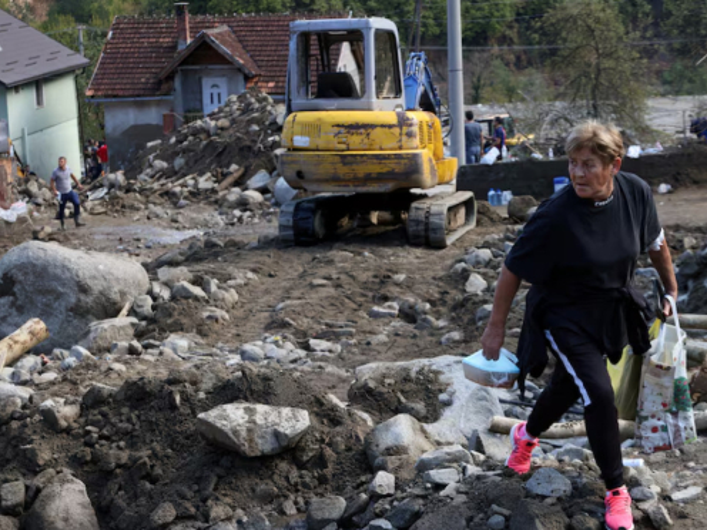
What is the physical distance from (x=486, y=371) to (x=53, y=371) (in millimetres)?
4916

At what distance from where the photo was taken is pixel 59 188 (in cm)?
1933

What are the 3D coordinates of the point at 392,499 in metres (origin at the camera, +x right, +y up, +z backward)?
(0.18, -1.09, -5.06)

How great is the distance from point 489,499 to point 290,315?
562 cm

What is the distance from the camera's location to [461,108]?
17297mm

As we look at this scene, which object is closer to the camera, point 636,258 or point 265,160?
point 636,258

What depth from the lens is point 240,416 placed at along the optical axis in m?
5.70

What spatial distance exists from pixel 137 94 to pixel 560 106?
16007 millimetres

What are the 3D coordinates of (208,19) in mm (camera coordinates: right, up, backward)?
(-5508, 9364, -41683)

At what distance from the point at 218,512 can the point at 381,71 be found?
30.8 ft

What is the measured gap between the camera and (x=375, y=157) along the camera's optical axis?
42.9 feet

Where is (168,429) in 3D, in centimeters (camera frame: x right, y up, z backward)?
(-102, -91, -606)

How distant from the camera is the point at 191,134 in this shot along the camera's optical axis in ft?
88.2

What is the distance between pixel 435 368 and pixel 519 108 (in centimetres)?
2870

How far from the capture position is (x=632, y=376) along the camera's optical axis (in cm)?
466

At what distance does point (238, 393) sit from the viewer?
631cm

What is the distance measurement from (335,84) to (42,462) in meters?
8.60

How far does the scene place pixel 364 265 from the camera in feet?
40.9

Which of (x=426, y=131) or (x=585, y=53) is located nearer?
(x=426, y=131)

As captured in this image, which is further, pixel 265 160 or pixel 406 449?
pixel 265 160

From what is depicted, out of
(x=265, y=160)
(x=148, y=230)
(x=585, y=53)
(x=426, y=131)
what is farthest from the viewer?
(x=585, y=53)

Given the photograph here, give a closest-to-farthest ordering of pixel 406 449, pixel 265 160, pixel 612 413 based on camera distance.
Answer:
pixel 612 413 < pixel 406 449 < pixel 265 160

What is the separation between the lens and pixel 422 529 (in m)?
4.65
